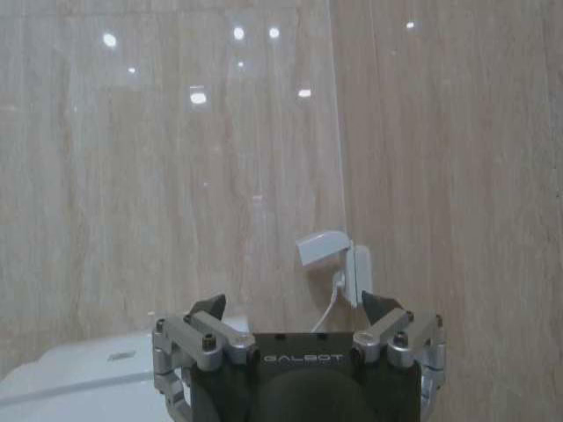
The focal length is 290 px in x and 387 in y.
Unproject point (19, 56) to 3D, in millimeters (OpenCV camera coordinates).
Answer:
(-698, -307, 740)

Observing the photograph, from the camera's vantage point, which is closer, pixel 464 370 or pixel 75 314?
pixel 464 370

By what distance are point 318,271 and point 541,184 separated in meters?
0.547

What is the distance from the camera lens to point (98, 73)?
749mm

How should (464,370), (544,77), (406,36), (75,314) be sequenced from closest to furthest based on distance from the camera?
1. (544,77)
2. (464,370)
3. (406,36)
4. (75,314)

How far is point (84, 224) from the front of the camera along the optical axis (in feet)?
2.302

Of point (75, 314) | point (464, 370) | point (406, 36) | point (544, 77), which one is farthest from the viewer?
point (75, 314)

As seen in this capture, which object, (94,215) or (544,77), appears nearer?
(544,77)

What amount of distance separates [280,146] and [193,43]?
0.323 meters

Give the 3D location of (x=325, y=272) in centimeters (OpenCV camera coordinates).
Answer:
(10.9, 11.6, 74.3)

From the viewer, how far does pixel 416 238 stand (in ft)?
1.371

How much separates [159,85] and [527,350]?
2.707 feet

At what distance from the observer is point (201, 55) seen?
0.774 metres

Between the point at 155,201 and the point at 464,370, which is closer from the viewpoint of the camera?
the point at 464,370

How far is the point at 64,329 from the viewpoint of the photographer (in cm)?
67.5

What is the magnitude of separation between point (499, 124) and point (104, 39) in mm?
902

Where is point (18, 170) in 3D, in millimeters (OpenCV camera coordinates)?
(-674, -78, 708)

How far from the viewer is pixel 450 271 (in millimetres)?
343

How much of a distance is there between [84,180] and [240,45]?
0.488 m

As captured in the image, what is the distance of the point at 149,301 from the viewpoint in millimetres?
696

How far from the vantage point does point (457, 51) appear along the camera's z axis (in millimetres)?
312

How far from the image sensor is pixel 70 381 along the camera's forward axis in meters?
0.427

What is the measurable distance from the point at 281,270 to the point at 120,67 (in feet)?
1.947
